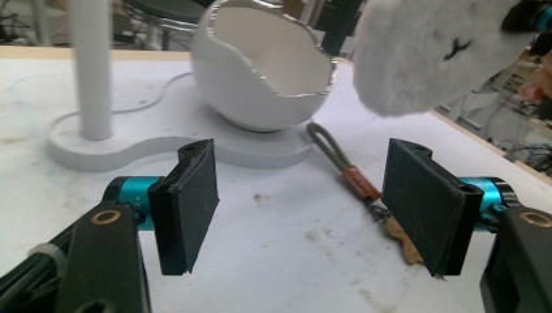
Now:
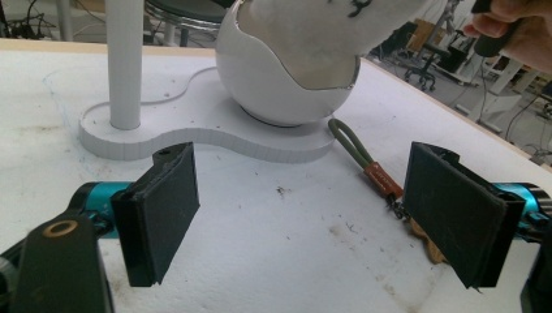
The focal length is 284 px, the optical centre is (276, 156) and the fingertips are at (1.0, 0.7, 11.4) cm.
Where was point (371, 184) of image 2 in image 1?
[348, 187]
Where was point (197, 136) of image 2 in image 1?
[172, 144]
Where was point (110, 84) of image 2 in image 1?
[79, 92]
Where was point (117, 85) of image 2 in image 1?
[86, 93]
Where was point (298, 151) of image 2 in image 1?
[276, 157]
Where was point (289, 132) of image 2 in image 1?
[267, 137]
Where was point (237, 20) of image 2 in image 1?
[211, 26]
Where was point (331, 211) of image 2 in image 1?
[308, 217]
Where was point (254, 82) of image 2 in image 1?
[229, 89]
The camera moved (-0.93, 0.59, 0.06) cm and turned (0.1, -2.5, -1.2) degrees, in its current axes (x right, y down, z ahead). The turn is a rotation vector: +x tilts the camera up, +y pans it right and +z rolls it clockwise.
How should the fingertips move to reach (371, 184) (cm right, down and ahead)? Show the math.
Same point in image 1: (348, 187)
Lens distortion: small
Without the rotation = (348, 187) rotated by (-0.1, 2.5, 1.2) degrees = (361, 190)
Disparity in x = 361 - 371 = -10 px
Pixels from centre = 361 - 276 = 85 px
Depth = (focal length · move right - pixels from centre · move ahead) / disparity = (284 · (-0.93) - 85 · 0.06) / (-10) = (-264.12 - 5.1) / (-10) = -269.22 / (-10) = 26.9 cm
Right of the camera = (x - centre x) · depth / focal length = (371 - 276) · 26.9 / 284 = 9.0 cm
Down from the camera = (y - centre y) · depth / focal length = (184 - 156) · 26.9 / 284 = 2.7 cm
From the fingertips = (right, down, depth) - fingertips = (9.0, 2.7, 26.9) - (1.0, 0.7, 11.4) = (8.0, 2.0, 15.5) cm
Between the fingers? no
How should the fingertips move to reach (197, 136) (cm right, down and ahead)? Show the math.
Same point in image 1: (172, 144)
Lens distortion: small
Without the rotation = (172, 144) rotated by (-0.1, 2.5, 1.2) degrees = (186, 143)
Disparity in x = 186 - 197 = -11 px
Pixels from centre = 186 - 276 = -90 px
Depth = (focal length · move right - pixels from centre · move ahead) / disparity = (284 · (-0.93) - (-90) · 0.06) / (-11) = (-264.12 - (-5.4)) / (-11) = -258.72 / (-11) = 23.5 cm
Right of the camera = (x - centre x) · depth / focal length = (197 - 276) · 23.5 / 284 = -6.5 cm
Down from the camera = (y - centre y) · depth / focal length = (136 - 156) · 23.5 / 284 = -1.7 cm
From the fingertips = (right, down, depth) - fingertips = (-6.5, -1.7, 23.5) - (1.0, 0.7, 11.4) = (-7.5, -2.4, 12.1) cm
Between the fingers? no
